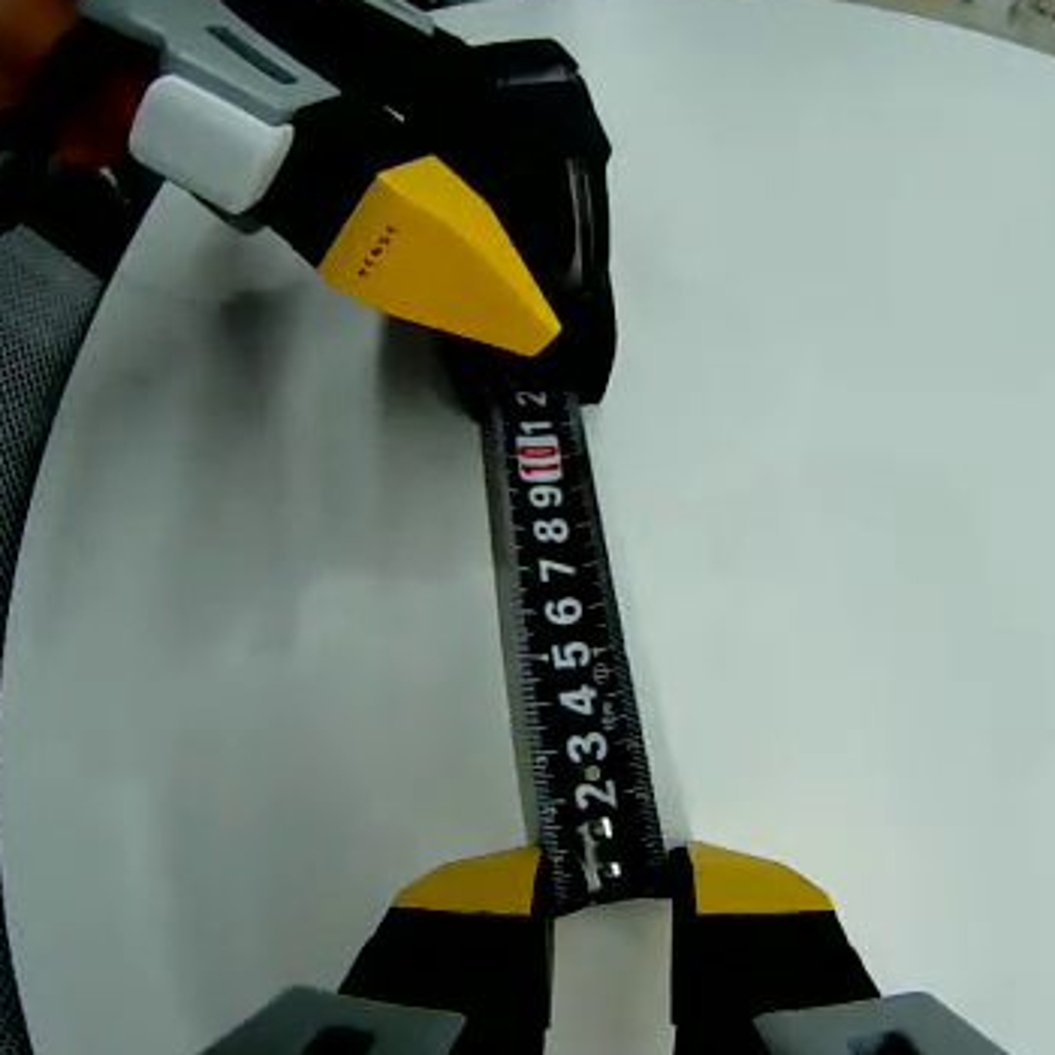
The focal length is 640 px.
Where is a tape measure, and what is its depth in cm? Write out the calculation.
Position in the image: (577, 712)
Opposite edges: (506, 653), (619, 631)
Size in pixels = √((619 - 506)² + (653 - 631)²) = 115 px
Physical size ≈ 2.3 cm
Distance from the camera = focal length × physical size / size in pixels = 640 × 2.3 / 115 = 12.8 cm
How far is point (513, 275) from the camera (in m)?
0.127
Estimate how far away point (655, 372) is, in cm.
18.0
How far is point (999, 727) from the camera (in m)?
0.138
